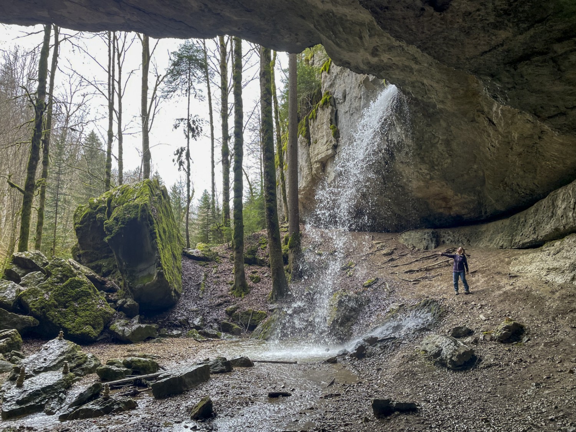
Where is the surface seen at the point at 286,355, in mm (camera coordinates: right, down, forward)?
(-34, 3514, 8164)

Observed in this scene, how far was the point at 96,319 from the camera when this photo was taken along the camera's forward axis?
932cm

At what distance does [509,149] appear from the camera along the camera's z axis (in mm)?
8344

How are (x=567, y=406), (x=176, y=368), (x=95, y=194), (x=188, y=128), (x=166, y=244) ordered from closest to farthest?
(x=567, y=406) → (x=176, y=368) → (x=166, y=244) → (x=188, y=128) → (x=95, y=194)

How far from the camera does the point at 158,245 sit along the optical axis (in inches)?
440

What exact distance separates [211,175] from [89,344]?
16430 millimetres

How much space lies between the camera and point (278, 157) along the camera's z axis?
67.4ft

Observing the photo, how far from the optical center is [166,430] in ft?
12.9

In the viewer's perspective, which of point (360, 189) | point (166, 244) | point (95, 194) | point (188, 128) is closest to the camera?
point (166, 244)

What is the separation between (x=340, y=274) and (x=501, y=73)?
9.76m

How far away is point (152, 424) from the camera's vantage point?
4113 mm

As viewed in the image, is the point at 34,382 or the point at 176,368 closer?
the point at 34,382

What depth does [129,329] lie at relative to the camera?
9.37 metres

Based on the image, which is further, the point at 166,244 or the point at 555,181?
the point at 166,244

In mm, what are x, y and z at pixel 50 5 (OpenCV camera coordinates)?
(-4212, -3738, 5727)

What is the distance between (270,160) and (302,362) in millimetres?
7900

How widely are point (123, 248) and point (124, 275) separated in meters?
0.92

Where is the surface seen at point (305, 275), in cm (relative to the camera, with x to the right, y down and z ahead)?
(74, 251, 1363)

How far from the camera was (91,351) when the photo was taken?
321 inches

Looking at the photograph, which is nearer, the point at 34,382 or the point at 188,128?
the point at 34,382

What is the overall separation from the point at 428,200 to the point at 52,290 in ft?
41.9

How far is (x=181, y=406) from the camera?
15.3ft

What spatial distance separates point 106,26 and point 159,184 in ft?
25.9
